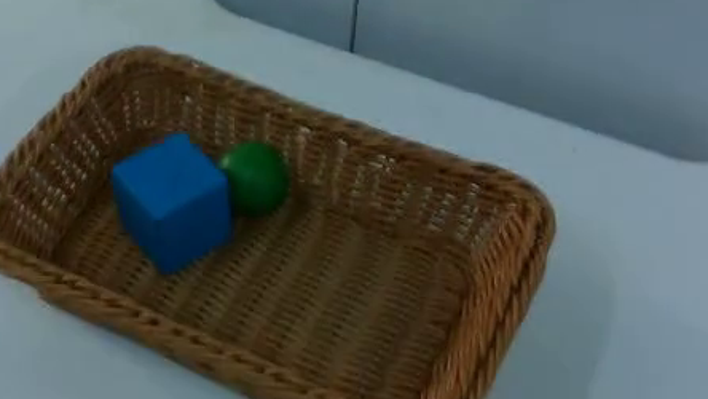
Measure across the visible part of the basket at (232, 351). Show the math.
Physical size ~ 29.9 cm
Edge pixels: (34, 127), (509, 343)
Size in pixels = sqrt((509 - 34)**2 + (343 - 127)**2) = 522 px
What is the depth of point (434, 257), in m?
0.581
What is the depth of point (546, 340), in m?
0.558
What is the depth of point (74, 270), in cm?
58.3
